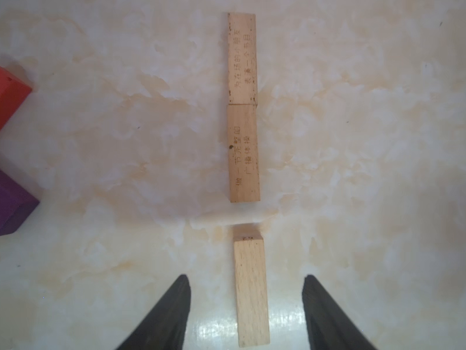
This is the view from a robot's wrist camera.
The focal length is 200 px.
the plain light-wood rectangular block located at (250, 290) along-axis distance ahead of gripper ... 4 centimeters
